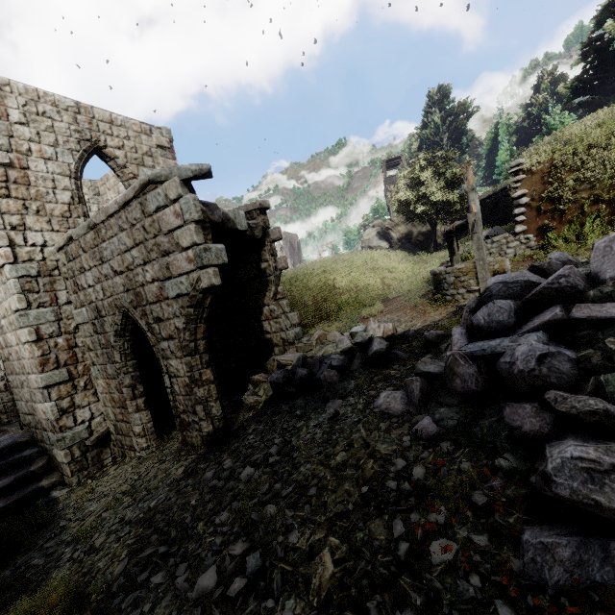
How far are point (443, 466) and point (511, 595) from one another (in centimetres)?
130

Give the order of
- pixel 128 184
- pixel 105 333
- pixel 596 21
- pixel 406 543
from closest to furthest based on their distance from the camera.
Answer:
1. pixel 406 543
2. pixel 105 333
3. pixel 128 184
4. pixel 596 21

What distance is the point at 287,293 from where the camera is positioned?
17.0 metres

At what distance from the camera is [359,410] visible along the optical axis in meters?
5.19

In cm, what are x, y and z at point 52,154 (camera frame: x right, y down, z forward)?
(-736, -442, 887)

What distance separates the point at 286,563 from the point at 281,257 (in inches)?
277

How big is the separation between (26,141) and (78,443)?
8.37m

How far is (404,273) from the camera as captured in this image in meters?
16.1

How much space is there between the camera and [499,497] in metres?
2.82

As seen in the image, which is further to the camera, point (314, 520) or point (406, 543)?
point (314, 520)

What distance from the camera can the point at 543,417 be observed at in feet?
9.74

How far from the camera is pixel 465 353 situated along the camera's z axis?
422cm

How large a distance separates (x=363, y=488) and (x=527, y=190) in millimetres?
10487

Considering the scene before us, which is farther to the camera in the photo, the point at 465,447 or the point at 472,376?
the point at 472,376

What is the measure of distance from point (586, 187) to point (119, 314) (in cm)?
1297

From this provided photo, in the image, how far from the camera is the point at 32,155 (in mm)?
8469

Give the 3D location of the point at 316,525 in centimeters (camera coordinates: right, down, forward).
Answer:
(10, 238, 337)

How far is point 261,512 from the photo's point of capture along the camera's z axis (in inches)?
144

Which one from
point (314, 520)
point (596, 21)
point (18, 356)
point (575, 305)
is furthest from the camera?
point (596, 21)

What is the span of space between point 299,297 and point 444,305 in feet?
29.8

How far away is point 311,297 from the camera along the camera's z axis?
52.5ft

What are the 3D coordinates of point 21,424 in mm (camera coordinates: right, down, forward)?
(-9014, 3681, 9695)

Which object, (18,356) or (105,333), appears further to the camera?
(18,356)
